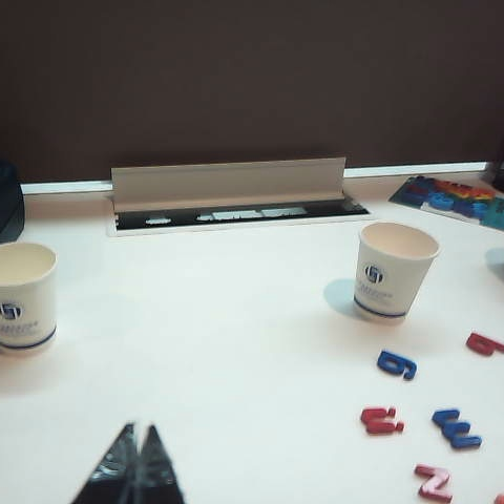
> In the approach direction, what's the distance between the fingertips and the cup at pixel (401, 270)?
About 31.2 centimeters.
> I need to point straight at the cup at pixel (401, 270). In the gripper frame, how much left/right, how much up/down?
Right by 20.4 centimeters / down by 14.6 centimeters.
